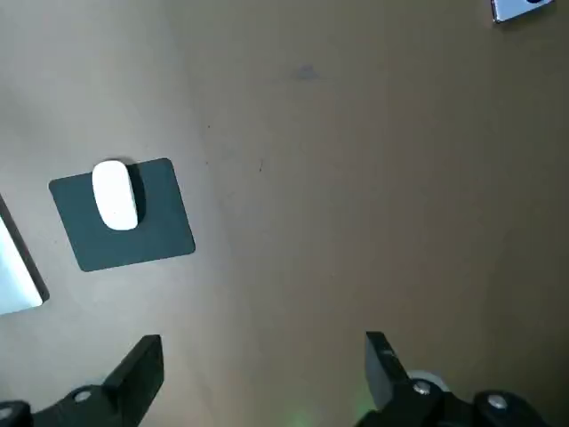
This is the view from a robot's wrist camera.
Q1. When you look at this photo, can you tell me which of the two, point (206, 326) or point (388, 108), is positioned farther away from the camera that took it? Answer in a sentence.
A1. My answer is point (206, 326).

Q2. What is the direct line distance between point (508, 307) and point (519, 165)? Answer in a sentence.
A2. They're about 249 mm apart.

Q3. Estimate the camera's range to point (257, 305). Tell me briefly.
A3. 608 mm, roughly.

Q4. How far are point (388, 108) and point (206, 326) from each other? Tell me briefly.
A4. About 480 mm, straight-line.

